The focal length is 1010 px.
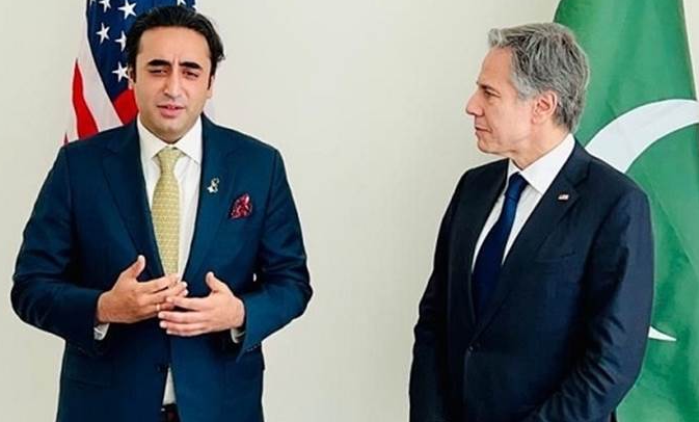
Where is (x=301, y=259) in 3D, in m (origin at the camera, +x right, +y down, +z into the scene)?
(-0.10, 0.10, 2.03)

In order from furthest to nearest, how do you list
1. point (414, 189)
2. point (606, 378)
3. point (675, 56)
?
1. point (414, 189)
2. point (675, 56)
3. point (606, 378)

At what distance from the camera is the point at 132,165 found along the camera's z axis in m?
1.94

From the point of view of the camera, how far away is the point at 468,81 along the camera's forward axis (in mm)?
2622

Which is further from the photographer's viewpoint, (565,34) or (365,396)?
(365,396)

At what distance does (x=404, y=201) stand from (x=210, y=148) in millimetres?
828

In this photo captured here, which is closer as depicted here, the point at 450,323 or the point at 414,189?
the point at 450,323

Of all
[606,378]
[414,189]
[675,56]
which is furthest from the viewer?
[414,189]

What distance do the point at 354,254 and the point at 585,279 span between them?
3.38ft

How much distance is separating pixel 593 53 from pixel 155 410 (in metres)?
1.20

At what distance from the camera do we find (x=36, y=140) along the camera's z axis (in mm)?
2803

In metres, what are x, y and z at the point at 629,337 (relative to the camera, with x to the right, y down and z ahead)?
(0.48, 0.21, 1.72)

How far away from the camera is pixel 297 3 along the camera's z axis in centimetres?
268

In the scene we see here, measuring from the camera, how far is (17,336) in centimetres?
287

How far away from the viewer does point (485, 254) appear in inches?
72.6

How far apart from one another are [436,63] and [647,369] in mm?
942

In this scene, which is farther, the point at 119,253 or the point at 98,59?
the point at 98,59

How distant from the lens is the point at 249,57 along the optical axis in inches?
106

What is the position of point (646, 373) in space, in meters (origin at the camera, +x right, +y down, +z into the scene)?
(0.64, 0.35, 2.19)

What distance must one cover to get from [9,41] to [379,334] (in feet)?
4.26

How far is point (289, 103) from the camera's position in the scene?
106 inches

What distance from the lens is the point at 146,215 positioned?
1896mm

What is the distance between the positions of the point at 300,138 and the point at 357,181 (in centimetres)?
19
